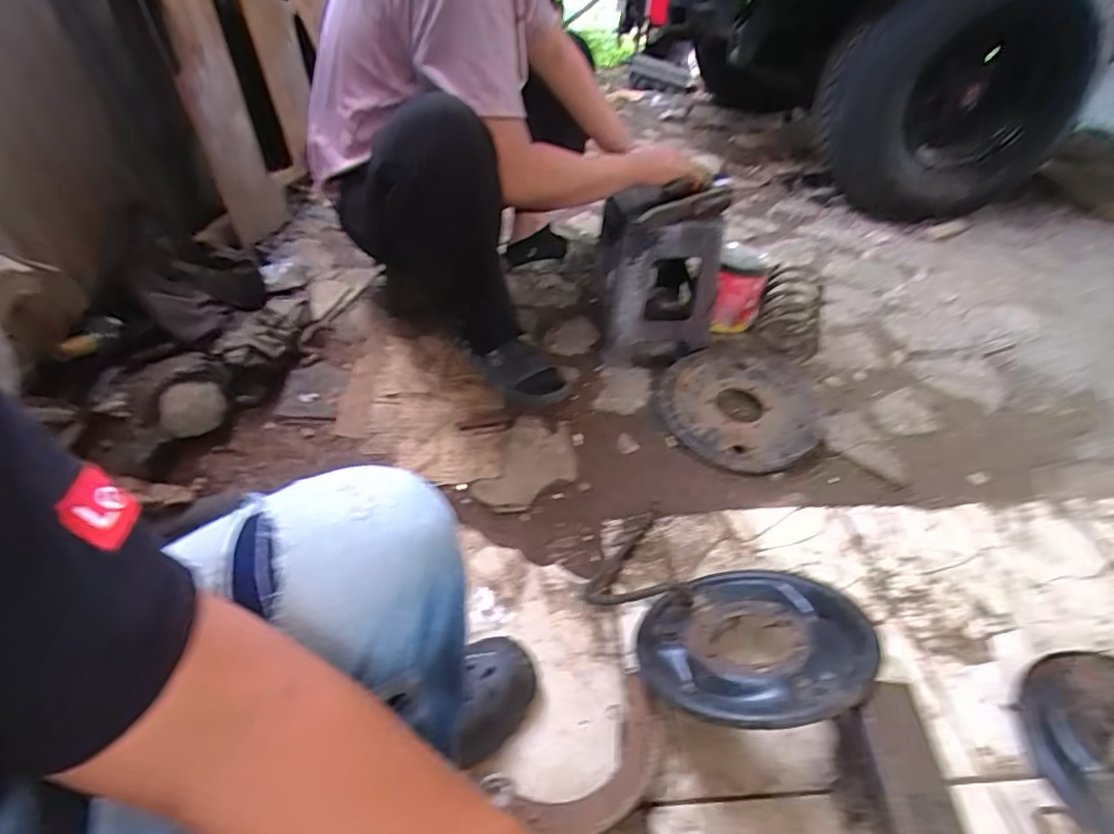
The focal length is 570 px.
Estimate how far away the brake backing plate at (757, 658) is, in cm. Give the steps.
Edge pixels: (634, 649), (881, 649)
Real size ≈ 29.6 cm
Apparent size = 881 - 634 = 247 px
Distance from the camera = focal length * real size / apparent size = 570 * 29.6 / 247 = 68.3 cm
